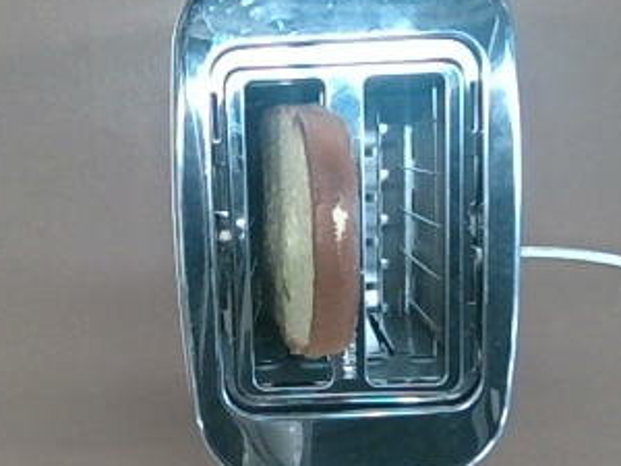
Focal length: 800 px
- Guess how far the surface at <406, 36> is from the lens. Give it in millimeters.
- 351mm from the camera.
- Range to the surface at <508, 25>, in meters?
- It's about 0.355m away.
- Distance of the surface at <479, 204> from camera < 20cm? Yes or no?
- No.
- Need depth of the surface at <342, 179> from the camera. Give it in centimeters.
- About 30.7cm.
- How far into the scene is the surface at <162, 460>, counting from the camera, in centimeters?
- 55.8cm.
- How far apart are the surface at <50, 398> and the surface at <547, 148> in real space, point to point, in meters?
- About 0.381m.
